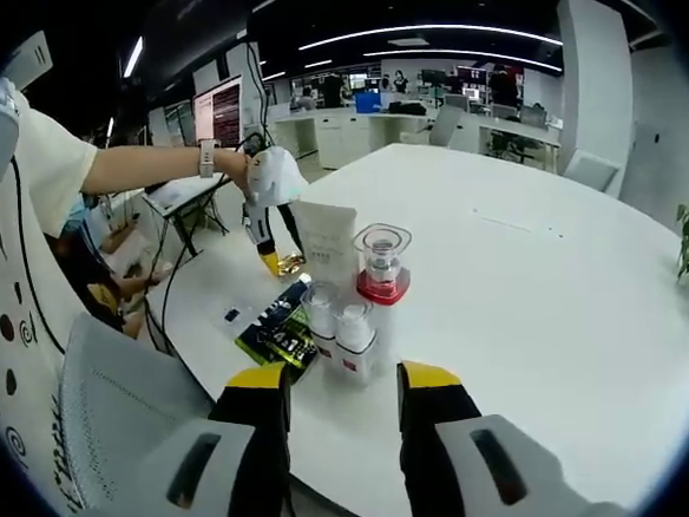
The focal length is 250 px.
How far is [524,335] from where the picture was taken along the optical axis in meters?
0.256

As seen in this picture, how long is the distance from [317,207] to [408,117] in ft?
7.986

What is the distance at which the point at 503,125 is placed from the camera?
6.264 feet

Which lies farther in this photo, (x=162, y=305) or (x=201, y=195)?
(x=201, y=195)

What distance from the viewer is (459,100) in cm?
290.8

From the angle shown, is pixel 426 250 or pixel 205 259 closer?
pixel 426 250

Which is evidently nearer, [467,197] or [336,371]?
[336,371]

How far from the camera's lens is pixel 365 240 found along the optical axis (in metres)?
0.185

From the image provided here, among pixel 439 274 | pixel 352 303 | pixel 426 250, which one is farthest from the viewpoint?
pixel 426 250

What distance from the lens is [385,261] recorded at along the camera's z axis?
17.8 cm

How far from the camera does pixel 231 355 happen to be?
11.49 inches

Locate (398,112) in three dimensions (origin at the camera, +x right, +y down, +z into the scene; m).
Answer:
(0.566, -1.537, 2.268)

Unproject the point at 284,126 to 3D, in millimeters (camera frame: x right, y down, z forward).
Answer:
(-872, -1914, 3200)

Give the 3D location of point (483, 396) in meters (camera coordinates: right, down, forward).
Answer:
(0.151, 0.151, 0.211)

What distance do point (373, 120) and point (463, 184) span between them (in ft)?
7.092

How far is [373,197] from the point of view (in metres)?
0.621

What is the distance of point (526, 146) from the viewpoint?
93.38 inches

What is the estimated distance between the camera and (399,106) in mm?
2258

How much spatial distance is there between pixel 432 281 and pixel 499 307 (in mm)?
112

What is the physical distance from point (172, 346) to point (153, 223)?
4.978 feet

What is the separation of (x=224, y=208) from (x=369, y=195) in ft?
5.669

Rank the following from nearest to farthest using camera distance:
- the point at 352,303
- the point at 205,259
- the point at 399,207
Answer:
the point at 352,303 < the point at 205,259 < the point at 399,207

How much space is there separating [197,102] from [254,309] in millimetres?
726
